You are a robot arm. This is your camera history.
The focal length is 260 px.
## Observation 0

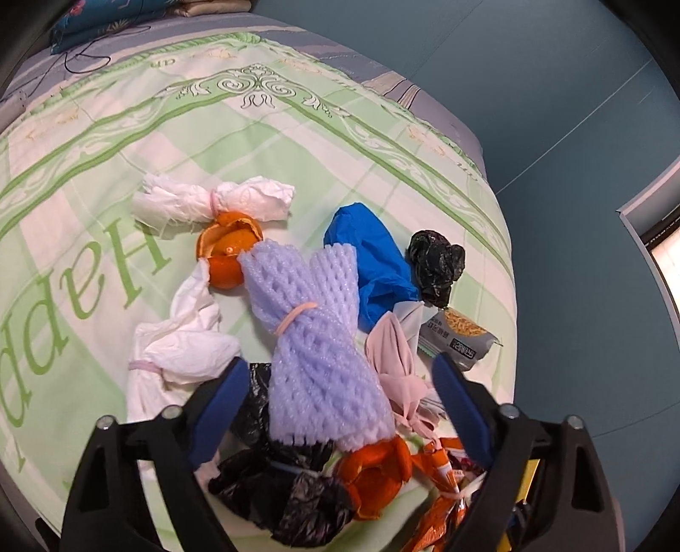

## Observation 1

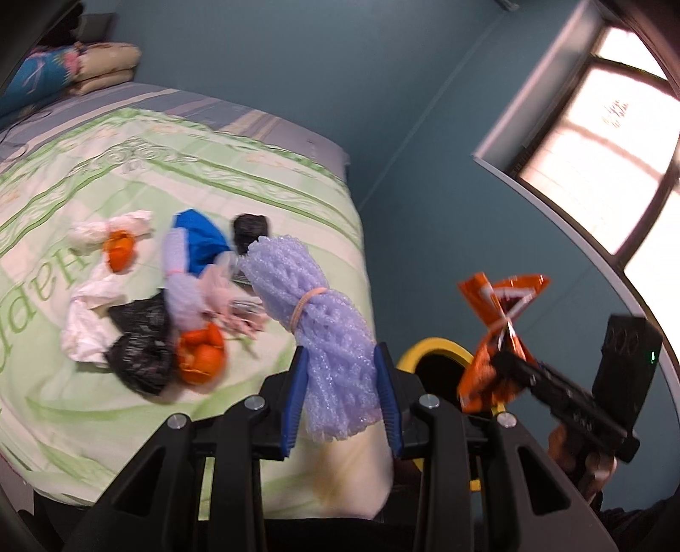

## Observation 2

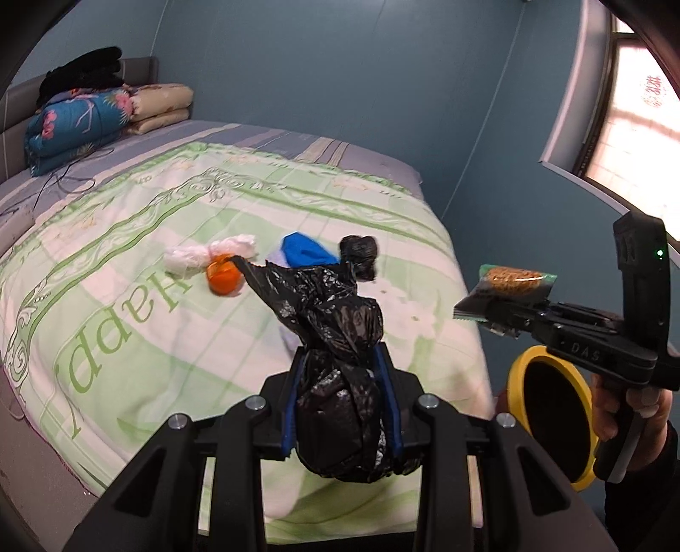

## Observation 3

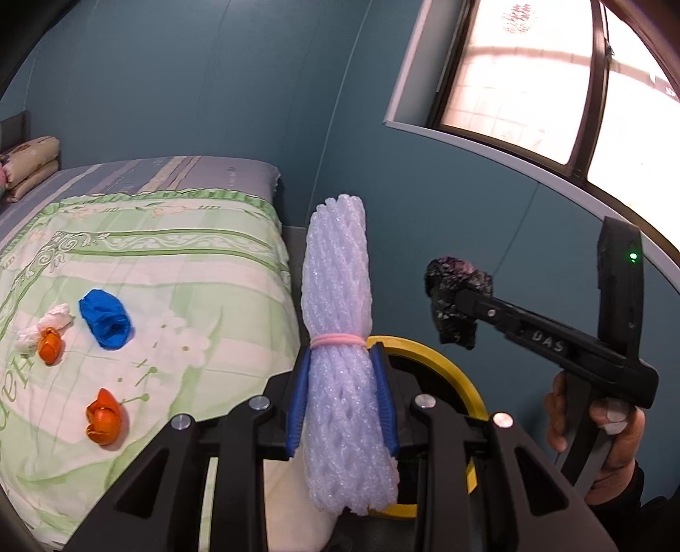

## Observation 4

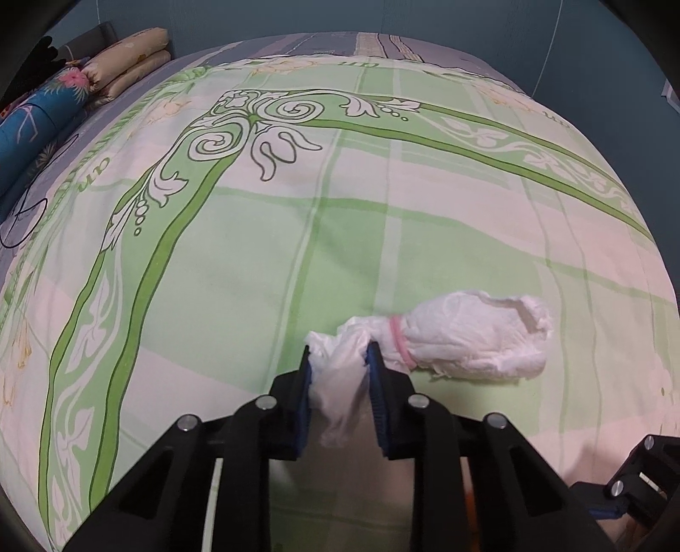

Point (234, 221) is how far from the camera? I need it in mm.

151 millimetres.

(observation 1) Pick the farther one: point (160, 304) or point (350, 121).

Point (350, 121).

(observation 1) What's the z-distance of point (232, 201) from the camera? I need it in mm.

463 millimetres.

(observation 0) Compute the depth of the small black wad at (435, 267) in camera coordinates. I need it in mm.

244 millimetres.

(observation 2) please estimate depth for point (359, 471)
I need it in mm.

80 millimetres.

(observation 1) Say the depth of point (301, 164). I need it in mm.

734 millimetres.

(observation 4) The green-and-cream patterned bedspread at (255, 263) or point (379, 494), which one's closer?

Point (379, 494).

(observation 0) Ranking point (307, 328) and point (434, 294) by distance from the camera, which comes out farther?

Point (434, 294).

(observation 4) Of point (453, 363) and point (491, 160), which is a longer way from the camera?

Point (491, 160).

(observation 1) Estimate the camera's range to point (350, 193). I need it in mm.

1778 millimetres.

